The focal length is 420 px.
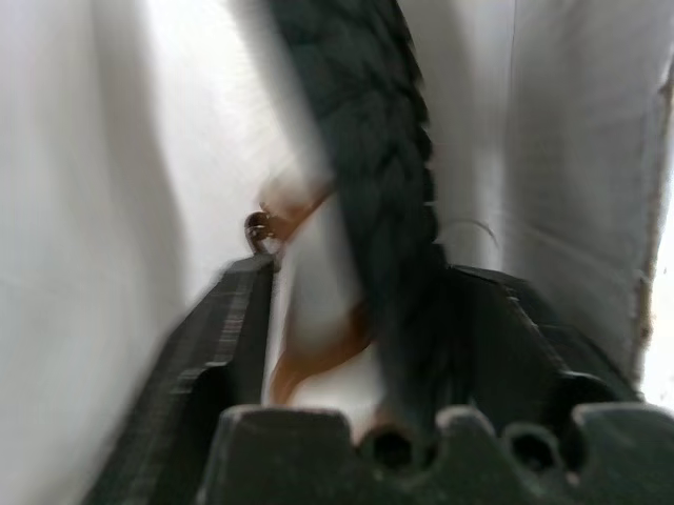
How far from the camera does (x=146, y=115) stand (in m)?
0.176

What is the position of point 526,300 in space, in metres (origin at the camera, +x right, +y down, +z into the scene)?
(0.033, 0.009, 0.072)

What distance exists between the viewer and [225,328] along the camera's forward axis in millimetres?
68

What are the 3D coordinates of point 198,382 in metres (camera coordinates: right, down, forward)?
(-0.020, 0.020, 0.061)

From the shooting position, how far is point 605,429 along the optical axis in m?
0.060

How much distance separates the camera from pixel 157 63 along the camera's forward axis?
168 mm

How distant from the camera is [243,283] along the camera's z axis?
3.05 inches

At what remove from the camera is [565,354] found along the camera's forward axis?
63 mm

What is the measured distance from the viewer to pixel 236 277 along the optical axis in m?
0.079

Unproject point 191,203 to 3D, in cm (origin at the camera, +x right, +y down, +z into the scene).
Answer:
(-6.0, -1.9, 17.5)

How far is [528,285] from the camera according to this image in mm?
75

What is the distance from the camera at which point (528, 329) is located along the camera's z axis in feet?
0.220
